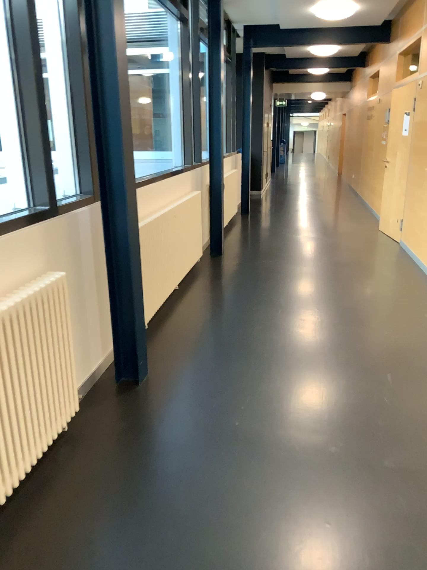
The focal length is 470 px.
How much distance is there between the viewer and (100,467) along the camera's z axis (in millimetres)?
2148

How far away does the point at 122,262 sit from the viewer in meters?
2.69

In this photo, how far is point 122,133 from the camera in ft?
8.27

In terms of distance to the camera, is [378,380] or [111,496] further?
[378,380]

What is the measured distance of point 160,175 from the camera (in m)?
4.17

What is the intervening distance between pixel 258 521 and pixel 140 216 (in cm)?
248

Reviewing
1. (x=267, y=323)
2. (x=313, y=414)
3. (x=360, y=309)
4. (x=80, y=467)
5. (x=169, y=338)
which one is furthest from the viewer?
(x=360, y=309)

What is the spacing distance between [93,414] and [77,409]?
0.29 ft

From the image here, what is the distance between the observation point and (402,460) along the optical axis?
7.16 ft

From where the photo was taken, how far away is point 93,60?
2559 millimetres

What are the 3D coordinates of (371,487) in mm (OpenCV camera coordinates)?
(681, 894, 2021)

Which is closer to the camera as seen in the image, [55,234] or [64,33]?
[55,234]

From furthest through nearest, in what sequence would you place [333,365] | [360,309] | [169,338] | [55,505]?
[360,309] > [169,338] > [333,365] > [55,505]

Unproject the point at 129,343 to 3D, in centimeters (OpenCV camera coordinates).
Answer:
(-50, 38, 281)

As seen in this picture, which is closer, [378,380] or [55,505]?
[55,505]

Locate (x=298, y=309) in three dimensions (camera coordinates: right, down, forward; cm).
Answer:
(73, 26, 401)

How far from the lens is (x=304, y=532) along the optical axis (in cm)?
180

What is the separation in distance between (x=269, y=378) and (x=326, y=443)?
666 millimetres

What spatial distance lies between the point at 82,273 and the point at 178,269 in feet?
6.49

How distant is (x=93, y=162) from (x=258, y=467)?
1.93 meters

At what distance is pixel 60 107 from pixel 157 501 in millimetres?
1950

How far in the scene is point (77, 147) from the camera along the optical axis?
277 centimetres

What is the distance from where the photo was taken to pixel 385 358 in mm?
3146
